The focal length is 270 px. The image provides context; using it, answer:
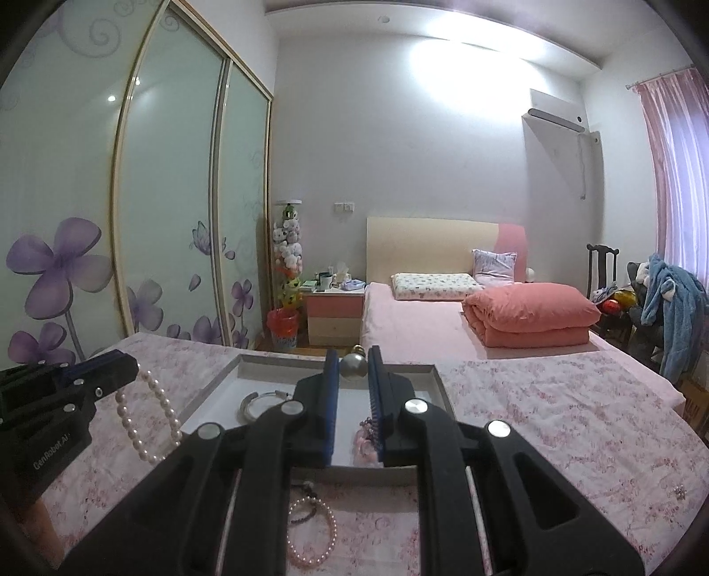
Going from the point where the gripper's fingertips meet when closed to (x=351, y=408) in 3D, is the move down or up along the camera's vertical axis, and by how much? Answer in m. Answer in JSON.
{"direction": "down", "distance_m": 0.131}

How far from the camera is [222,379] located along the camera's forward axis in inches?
14.63

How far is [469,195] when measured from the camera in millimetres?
2189

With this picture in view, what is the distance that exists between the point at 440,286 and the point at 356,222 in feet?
2.99

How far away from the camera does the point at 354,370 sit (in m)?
0.12

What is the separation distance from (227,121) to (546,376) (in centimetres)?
207.1

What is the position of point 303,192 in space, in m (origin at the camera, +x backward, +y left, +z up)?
(-2.295, 0.444, 0.854)

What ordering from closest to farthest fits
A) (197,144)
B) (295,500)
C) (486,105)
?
(295,500)
(197,144)
(486,105)

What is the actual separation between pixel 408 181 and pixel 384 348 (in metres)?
1.60

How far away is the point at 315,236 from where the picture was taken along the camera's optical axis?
236.9cm

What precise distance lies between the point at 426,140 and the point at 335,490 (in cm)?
253.2

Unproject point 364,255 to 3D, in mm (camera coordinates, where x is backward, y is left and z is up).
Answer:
(-2373, -95, 293)

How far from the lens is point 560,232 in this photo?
2.16m

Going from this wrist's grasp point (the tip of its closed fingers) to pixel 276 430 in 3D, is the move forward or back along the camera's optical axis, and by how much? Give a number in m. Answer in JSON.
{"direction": "back", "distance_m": 0.063}

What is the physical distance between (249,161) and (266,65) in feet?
3.46

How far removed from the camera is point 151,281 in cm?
100.5

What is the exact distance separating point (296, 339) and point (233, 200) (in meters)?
1.24

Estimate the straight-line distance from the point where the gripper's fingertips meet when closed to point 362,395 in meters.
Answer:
0.28

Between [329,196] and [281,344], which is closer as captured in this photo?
[281,344]

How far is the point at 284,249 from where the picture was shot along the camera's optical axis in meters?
2.20

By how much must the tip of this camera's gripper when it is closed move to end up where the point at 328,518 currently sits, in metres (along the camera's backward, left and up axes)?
(-0.053, 0.024, -0.173)

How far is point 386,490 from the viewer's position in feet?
0.71

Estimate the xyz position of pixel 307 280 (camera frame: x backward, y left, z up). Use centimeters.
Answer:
(-243.2, 41.3, 7.9)

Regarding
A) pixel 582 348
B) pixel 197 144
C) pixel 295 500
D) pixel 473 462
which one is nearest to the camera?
pixel 473 462

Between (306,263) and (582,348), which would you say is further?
(306,263)

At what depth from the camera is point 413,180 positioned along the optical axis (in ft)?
7.25

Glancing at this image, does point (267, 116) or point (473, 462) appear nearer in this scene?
point (473, 462)
